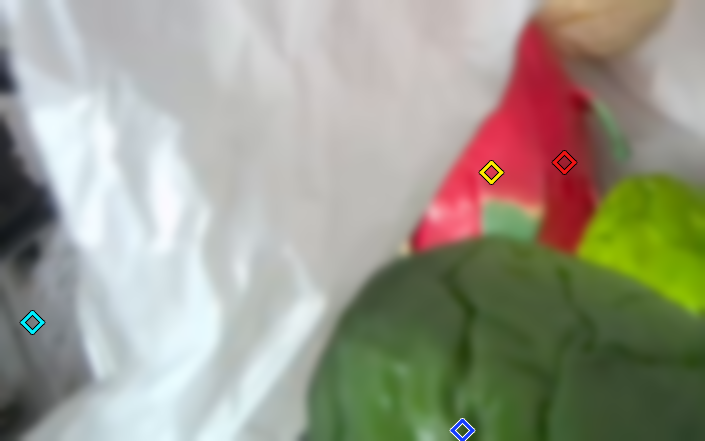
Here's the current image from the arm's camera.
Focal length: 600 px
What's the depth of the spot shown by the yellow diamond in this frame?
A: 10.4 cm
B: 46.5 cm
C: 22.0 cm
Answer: C
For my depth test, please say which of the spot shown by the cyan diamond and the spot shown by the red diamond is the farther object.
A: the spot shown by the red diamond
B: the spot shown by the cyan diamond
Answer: B
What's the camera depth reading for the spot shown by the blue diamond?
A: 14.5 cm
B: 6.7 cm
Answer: B
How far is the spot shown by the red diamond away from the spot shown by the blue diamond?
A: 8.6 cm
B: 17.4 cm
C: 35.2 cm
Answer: B
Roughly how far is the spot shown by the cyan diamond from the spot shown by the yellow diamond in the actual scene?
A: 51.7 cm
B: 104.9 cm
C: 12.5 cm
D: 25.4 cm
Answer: A
